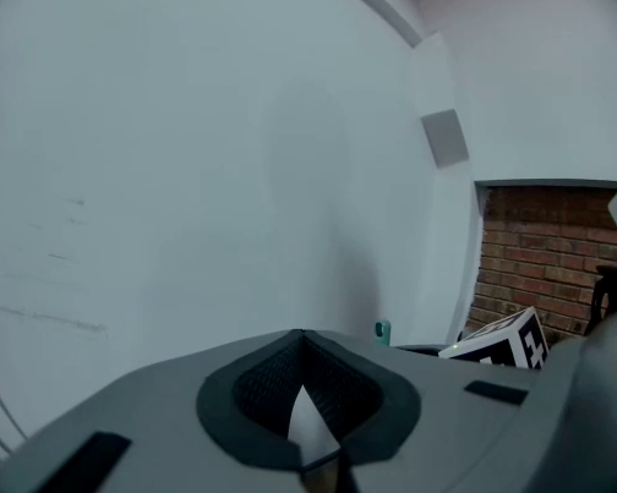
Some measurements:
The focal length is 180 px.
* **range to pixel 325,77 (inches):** 13.5
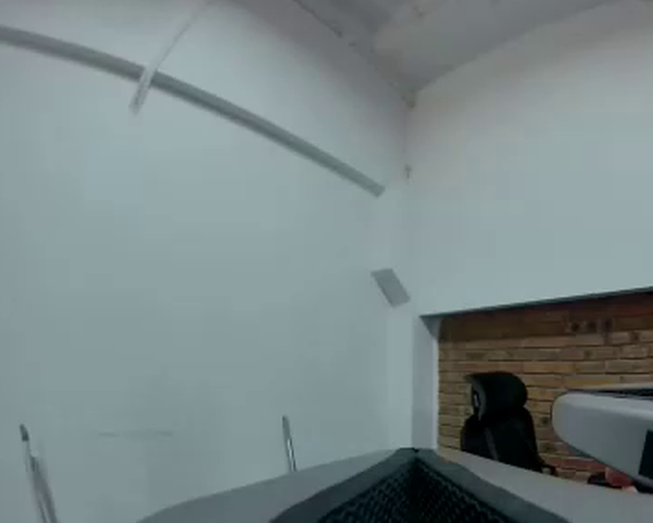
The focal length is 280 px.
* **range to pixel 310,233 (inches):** 49.8
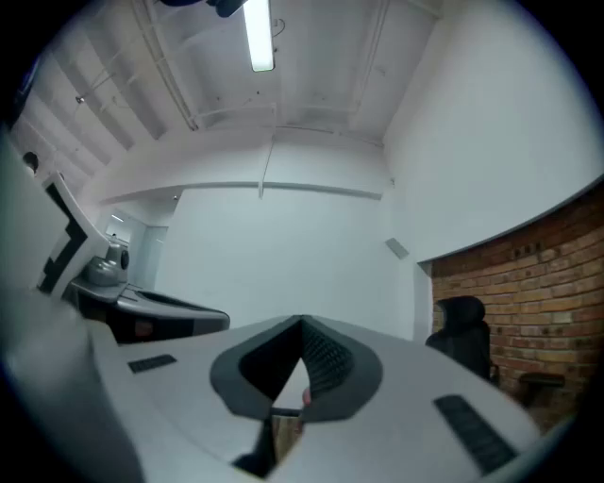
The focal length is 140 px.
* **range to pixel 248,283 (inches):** 41.8
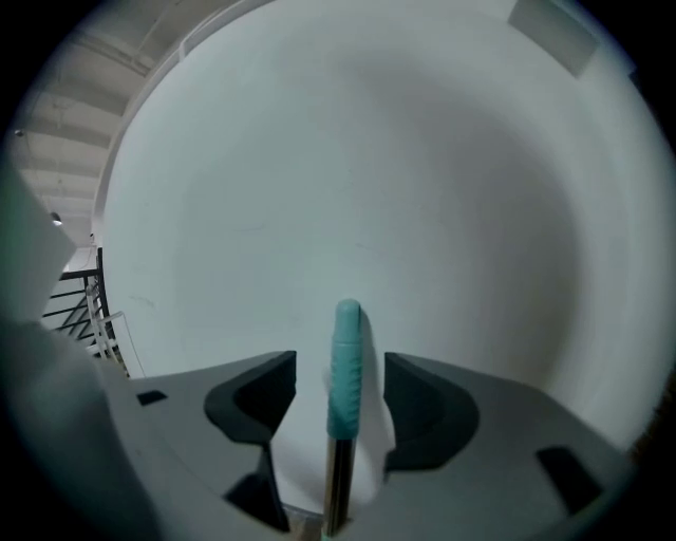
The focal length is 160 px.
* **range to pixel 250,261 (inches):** 5.4
